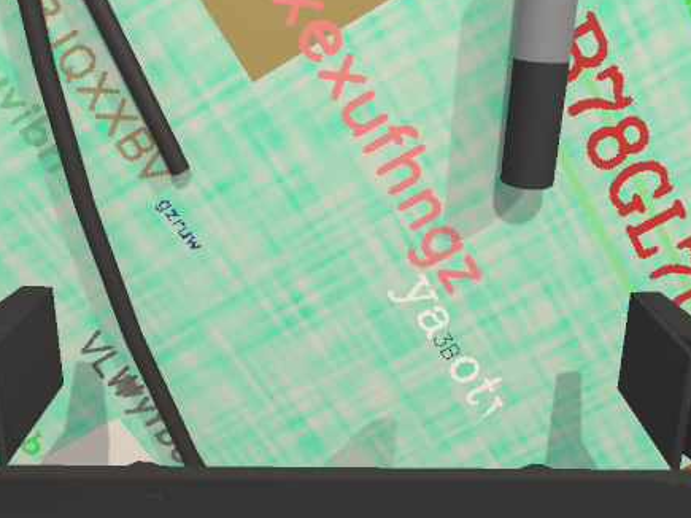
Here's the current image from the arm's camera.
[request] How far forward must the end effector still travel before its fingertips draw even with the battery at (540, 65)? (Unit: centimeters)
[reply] 2.0 cm
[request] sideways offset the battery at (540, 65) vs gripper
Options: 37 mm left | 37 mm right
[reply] 37 mm right
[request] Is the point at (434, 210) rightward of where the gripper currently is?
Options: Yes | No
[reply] Yes
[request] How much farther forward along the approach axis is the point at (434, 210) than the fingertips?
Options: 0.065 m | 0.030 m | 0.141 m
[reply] 0.030 m
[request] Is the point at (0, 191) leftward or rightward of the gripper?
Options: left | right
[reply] left
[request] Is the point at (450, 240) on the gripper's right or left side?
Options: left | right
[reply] right
